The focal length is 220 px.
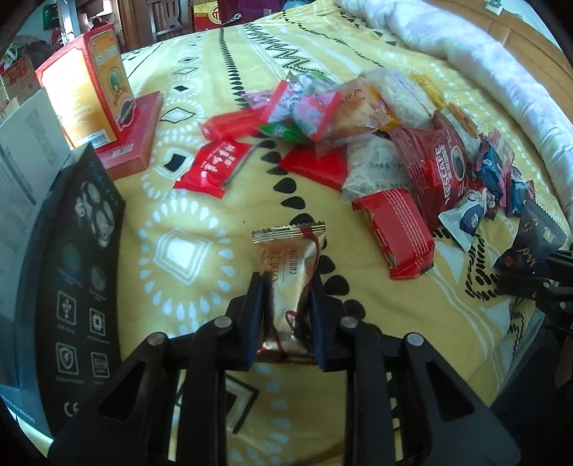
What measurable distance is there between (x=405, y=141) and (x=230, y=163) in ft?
0.447

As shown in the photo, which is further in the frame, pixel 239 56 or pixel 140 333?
pixel 239 56

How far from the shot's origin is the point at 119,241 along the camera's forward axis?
0.139 meters

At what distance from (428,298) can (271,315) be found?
10.2 cm

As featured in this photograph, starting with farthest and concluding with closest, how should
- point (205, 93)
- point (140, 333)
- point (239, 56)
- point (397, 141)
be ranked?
point (239, 56)
point (205, 93)
point (397, 141)
point (140, 333)

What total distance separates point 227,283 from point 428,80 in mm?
316

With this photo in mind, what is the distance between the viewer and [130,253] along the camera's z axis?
0.135m

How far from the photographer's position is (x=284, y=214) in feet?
0.523

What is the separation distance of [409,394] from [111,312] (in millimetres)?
163

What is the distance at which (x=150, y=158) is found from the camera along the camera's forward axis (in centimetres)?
18.5

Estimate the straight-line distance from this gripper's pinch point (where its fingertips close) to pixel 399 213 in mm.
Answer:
92

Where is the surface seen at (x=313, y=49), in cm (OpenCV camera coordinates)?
(7.5, -43.6, 40.1)

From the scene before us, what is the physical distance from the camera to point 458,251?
0.448ft

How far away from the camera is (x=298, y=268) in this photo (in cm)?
10.4

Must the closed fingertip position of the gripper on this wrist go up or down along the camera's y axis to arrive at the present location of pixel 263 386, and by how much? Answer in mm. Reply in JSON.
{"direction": "down", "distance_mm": 46}

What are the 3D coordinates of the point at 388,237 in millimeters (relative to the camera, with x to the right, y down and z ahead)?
(69, 6, 133)

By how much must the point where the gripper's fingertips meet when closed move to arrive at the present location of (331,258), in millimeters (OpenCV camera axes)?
(32, -16, 9)

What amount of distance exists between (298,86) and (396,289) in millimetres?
190

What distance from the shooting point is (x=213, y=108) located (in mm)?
240

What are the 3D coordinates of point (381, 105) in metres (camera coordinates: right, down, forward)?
(0.086, -0.108, 0.157)

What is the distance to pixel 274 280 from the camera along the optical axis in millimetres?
101

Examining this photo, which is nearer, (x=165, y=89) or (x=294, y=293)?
(x=294, y=293)

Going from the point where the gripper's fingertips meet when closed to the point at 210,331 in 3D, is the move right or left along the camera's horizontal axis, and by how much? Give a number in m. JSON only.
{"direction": "left", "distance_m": 0.026}

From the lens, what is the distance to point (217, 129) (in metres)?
0.191

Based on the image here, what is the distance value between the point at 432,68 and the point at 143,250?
0.687 metres

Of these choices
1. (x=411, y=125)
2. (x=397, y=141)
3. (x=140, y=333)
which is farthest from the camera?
(x=411, y=125)
